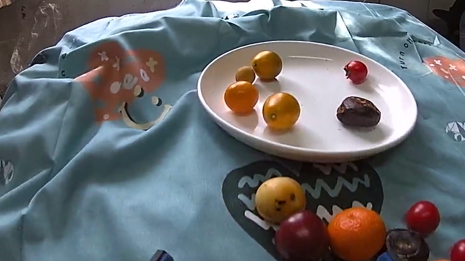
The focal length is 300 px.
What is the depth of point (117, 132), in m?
0.274
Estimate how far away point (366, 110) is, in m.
0.307
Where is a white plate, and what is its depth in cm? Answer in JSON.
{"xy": [396, 97], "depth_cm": 34.9}
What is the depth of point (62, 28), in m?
0.802
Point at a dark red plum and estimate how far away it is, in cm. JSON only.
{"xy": [301, 236], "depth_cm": 20.3}
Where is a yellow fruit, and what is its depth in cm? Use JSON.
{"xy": [280, 198], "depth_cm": 22.3}
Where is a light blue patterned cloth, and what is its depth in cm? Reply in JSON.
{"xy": [78, 205], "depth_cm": 22.5}
